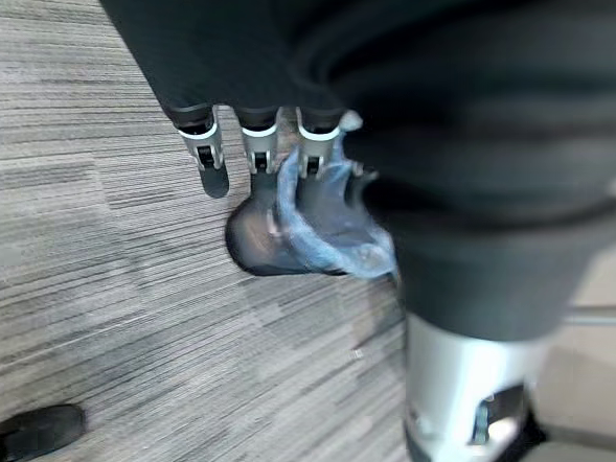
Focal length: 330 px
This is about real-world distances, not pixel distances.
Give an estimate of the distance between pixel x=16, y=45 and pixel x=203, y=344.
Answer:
54.6cm
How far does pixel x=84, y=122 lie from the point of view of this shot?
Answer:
53.9cm
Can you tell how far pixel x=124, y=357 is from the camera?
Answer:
51.7cm
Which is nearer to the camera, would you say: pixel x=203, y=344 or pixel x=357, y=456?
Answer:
pixel x=203, y=344
